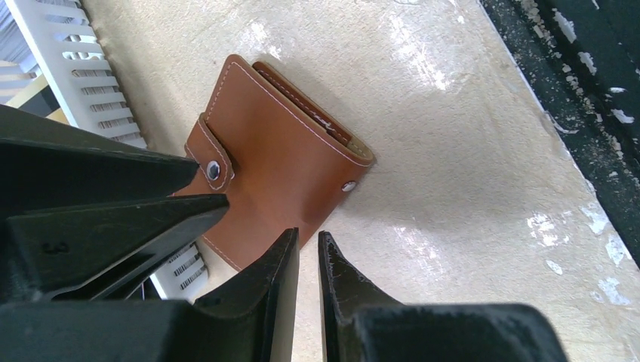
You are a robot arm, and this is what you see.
- How far is it from the fingertips to the brown leather snap wallet, in millimeters? Answer in a sentence.
- Distance from the claw tips to the brown leather snap wallet is estimated at 38 mm.
